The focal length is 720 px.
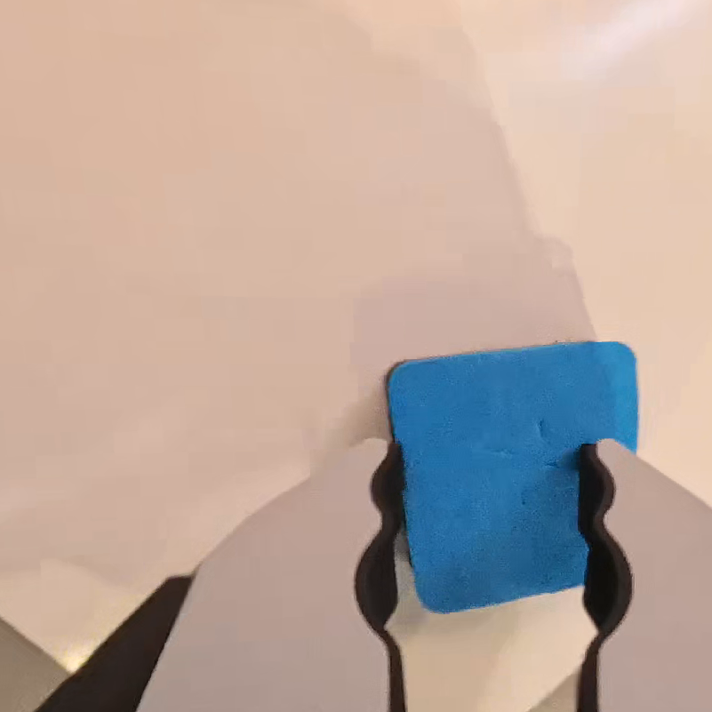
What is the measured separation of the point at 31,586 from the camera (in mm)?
160

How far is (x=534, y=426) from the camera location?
0.443 feet

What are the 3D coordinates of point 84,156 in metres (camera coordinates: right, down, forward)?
(-0.048, -0.034, 0.157)

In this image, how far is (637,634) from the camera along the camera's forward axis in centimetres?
7.6

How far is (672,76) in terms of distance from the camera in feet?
0.51

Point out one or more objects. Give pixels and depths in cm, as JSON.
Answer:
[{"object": "blue eraser", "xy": [508, 475], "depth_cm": 13.4}]

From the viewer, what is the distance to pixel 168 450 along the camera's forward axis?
15.9cm

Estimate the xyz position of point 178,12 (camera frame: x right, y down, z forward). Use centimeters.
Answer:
(-2.9, -6.0, 15.7)

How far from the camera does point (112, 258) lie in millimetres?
158

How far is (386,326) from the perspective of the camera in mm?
158

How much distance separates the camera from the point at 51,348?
0.520 ft
